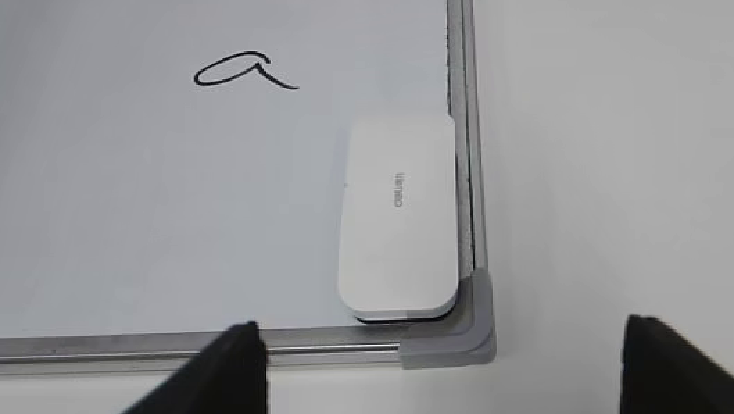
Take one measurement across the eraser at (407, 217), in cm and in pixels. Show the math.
Real span ≈ 6.0 cm
Edge pixels: (342, 217), (457, 217)
Apparent span = 457 − 342 = 115 px
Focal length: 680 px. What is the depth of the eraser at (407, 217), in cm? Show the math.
Depth = focal length × real span / apparent span = 680 × 6.0 / 115 = 35.5 cm
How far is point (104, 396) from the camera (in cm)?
35.2
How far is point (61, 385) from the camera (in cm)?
35.6
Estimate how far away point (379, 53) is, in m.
0.479
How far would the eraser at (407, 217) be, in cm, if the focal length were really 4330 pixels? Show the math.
Depth = focal length × real span / apparent span = 4330 × 6.0 / 115 = 225.9 cm
